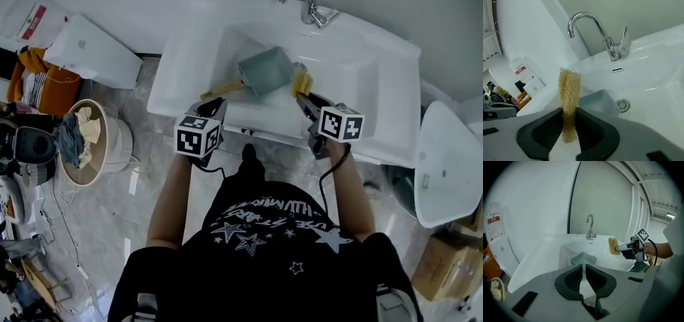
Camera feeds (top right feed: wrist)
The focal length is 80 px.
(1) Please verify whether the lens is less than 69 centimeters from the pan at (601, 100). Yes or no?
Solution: Yes.
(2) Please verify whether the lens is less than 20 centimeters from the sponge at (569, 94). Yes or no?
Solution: Yes.
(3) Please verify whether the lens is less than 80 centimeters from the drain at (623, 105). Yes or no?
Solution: Yes.
